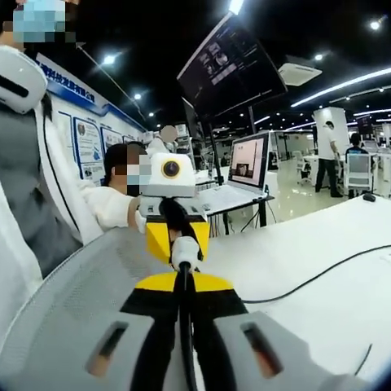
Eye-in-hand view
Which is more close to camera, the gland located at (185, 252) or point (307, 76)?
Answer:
The gland located at (185, 252) is nearer the lens.
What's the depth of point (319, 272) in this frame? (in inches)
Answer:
It's 13.1 in away.
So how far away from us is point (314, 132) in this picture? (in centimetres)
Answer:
Point (314, 132) sits about 437.4 cm away.
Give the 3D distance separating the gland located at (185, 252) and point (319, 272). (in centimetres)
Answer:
Roughly 41.7 cm.
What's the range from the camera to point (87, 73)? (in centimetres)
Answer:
182.9 cm.
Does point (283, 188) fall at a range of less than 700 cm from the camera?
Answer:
Yes.
